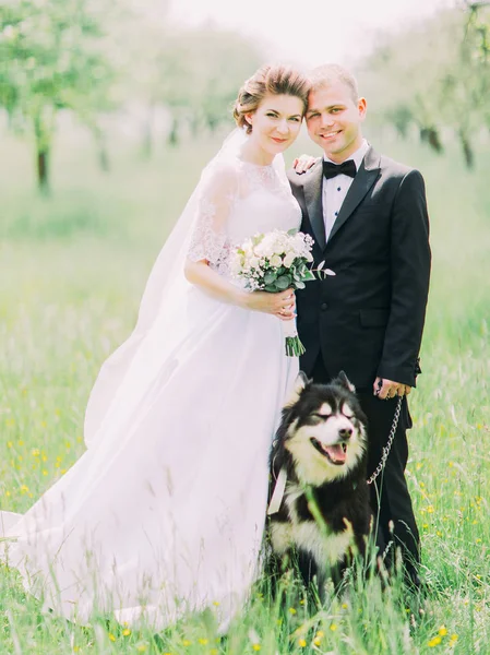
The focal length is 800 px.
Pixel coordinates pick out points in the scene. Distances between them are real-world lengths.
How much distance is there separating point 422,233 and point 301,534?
1574 millimetres

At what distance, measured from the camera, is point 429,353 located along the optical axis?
7676mm

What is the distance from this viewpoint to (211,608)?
3652 mm

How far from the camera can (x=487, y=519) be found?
4.39 meters

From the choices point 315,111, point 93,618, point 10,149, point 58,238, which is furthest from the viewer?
point 10,149

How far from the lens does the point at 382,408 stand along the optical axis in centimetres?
414

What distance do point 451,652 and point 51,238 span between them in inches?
714

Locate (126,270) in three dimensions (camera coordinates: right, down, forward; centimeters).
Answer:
(-235, -113, 1577)

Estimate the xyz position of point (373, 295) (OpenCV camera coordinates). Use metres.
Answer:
(0.65, -0.16, 4.01)

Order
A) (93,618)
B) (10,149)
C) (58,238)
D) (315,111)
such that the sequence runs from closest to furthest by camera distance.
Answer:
(93,618)
(315,111)
(58,238)
(10,149)

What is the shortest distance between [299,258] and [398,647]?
5.68 feet

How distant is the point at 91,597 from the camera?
3.81 m

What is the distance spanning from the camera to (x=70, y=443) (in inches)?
231

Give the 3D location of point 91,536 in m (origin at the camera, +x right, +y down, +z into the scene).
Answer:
(-0.77, 1.05, 3.99)

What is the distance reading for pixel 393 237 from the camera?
12.9ft

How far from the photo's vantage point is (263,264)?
11.9 feet

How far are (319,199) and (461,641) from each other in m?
2.20

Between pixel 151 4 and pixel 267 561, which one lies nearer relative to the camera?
pixel 267 561

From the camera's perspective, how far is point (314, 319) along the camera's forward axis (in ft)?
13.4

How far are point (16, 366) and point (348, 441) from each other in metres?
4.89

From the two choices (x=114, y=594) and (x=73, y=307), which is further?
(x=73, y=307)

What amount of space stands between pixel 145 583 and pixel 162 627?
218 mm
